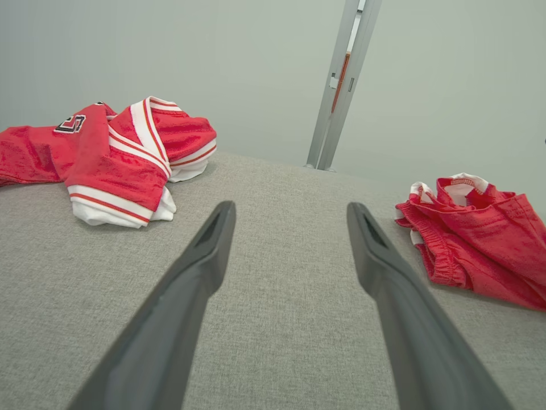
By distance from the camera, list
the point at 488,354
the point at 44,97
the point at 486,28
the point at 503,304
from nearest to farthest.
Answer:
the point at 488,354 → the point at 503,304 → the point at 486,28 → the point at 44,97

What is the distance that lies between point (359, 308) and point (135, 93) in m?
0.769

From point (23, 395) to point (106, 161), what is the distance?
0.189 metres

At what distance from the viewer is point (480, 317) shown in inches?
10.08

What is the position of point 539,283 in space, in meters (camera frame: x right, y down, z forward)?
(0.254, 0.075, 0.248)

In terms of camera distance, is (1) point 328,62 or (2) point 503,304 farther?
(1) point 328,62

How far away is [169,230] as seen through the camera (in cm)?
28.9

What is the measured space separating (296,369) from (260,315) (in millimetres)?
48

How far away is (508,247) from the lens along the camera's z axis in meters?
0.254

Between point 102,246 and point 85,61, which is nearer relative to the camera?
point 102,246

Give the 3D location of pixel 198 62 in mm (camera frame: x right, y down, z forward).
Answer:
(-189, -363, 695)

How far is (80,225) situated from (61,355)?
133 millimetres

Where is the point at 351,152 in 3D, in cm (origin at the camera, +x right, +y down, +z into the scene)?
(23.5, -15.9, 81.8)

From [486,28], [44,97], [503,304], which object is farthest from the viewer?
[44,97]

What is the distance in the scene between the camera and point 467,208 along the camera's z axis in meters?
0.273

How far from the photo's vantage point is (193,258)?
8.0 cm

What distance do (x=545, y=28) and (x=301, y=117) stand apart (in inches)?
25.81

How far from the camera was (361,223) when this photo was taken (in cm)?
9.2

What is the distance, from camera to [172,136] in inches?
13.90

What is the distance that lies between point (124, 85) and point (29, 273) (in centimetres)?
65.2

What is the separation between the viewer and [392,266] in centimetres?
7.5

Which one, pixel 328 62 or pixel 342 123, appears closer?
pixel 328 62

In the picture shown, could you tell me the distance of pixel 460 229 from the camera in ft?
0.890
